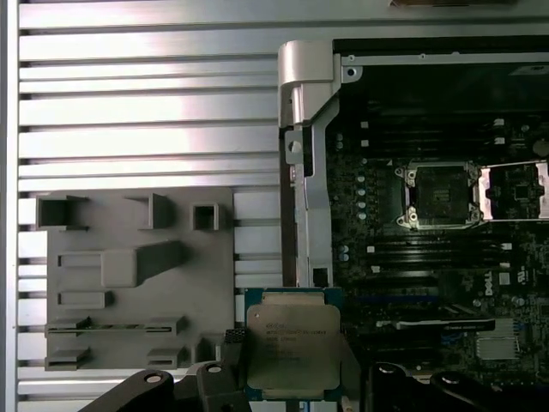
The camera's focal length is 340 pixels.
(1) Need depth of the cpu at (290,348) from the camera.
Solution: Depth: 152 millimeters.
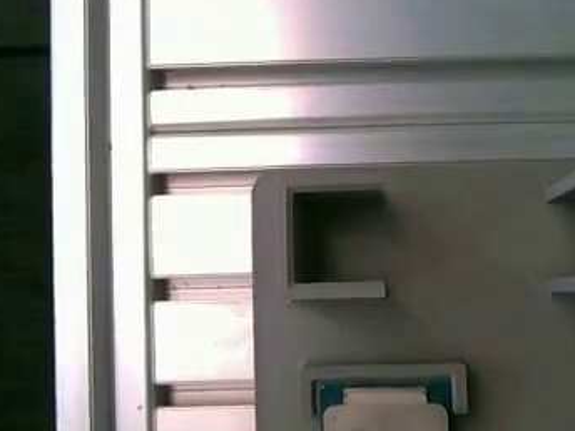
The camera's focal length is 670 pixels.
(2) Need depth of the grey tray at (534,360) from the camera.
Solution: Depth: 229 millimeters.
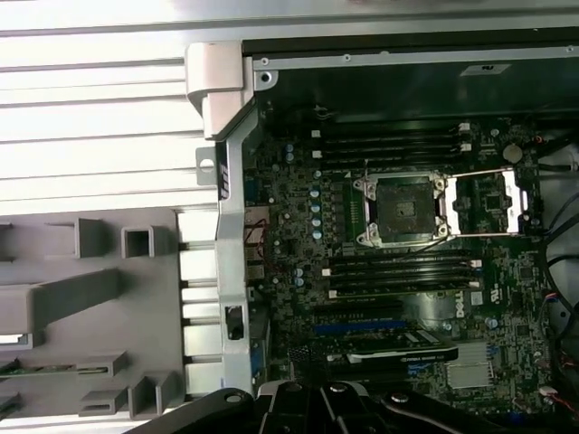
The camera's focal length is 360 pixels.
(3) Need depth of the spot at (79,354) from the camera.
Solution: Depth: 367 millimeters.
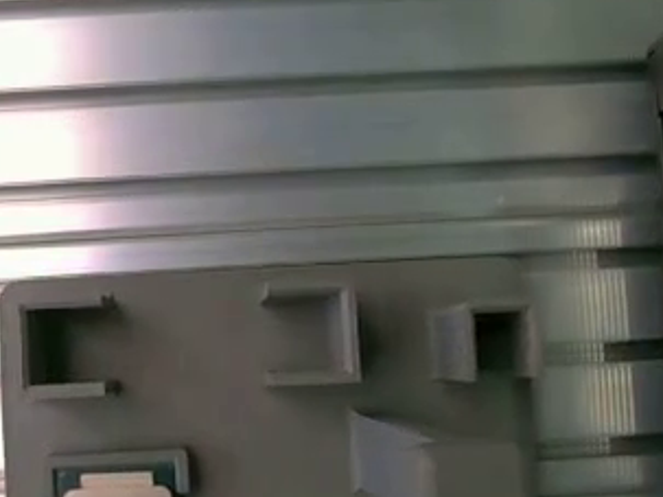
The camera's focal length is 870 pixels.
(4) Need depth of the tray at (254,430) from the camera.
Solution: Depth: 351 millimeters.
